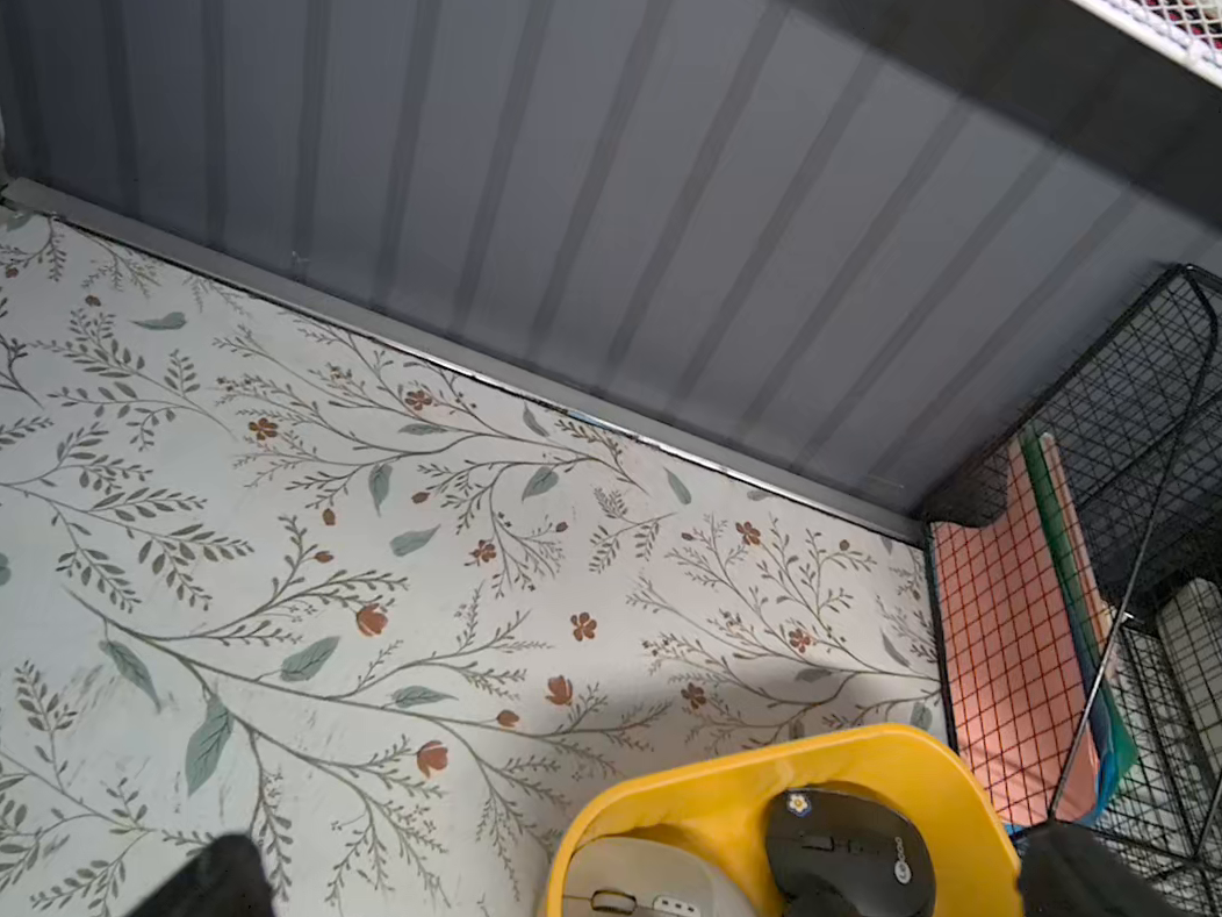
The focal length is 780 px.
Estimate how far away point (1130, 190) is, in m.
0.441
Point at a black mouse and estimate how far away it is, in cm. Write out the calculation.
Position in the image: (838, 842)
Edge pixels: (769, 818), (934, 898)
Apparent size = √((934 - 769)² + (898 - 818)²) = 183 px
Real size ≈ 9.1 cm
Distance from the camera = focal length × real size / apparent size = 780 × 9.1 / 183 = 38.8 cm
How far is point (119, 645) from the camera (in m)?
0.357
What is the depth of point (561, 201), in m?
0.489
